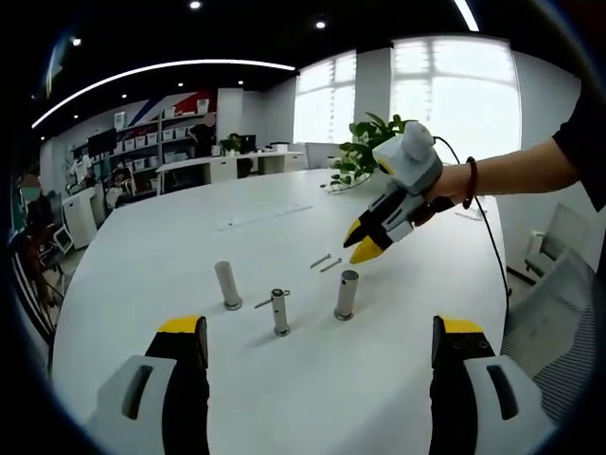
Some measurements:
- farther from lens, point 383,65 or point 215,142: Point 215,142.
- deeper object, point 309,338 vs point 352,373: Point 309,338.
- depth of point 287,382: 15.3 cm.
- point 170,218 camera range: 50.5 cm.
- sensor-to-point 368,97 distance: 242.0 cm.
